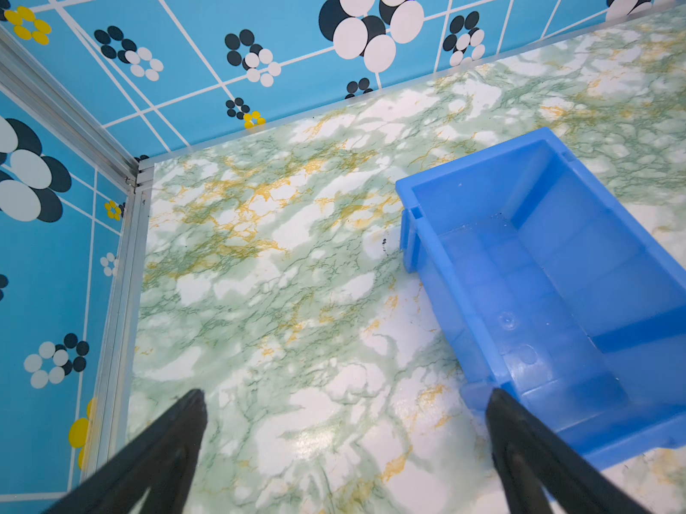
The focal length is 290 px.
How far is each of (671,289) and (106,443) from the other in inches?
20.80

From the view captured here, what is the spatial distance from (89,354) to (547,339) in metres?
0.525

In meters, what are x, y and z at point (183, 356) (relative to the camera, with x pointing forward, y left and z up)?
(0.332, 0.180, -0.104)

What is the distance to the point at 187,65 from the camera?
39.4 centimetres

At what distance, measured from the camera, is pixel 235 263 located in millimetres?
371

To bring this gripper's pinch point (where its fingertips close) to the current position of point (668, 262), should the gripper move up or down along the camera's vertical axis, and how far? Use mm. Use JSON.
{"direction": "up", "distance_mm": 41}

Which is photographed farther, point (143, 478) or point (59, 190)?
point (59, 190)

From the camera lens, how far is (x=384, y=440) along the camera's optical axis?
0.278m

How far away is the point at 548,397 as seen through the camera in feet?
0.901

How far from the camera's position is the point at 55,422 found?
31.4cm

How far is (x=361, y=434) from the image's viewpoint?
28.2 centimetres

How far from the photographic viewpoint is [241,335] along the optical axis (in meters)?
0.334

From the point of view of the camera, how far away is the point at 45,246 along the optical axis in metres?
0.343

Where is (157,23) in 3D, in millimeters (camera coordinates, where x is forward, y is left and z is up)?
(346, 234, 276)

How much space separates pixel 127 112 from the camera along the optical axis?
16.63 inches

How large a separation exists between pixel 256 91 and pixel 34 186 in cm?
31.0

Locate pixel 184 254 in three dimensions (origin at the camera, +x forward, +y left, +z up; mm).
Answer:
(385, 212, 4)

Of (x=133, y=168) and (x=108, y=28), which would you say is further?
(x=133, y=168)

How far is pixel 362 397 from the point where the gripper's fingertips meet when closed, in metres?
0.215

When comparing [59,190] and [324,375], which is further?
[59,190]

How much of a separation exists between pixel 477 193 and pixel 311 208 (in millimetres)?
204

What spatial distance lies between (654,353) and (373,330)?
0.746ft

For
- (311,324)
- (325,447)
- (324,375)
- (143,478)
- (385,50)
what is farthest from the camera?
(385,50)

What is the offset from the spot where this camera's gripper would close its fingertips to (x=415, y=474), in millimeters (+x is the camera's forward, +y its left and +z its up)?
(168, -65, -133)

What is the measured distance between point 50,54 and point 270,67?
10.59 inches

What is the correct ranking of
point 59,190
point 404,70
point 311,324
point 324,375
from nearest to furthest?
1. point 324,375
2. point 311,324
3. point 59,190
4. point 404,70

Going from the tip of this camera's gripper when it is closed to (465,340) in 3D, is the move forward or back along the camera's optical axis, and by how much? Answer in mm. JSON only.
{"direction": "forward", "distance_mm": 144}
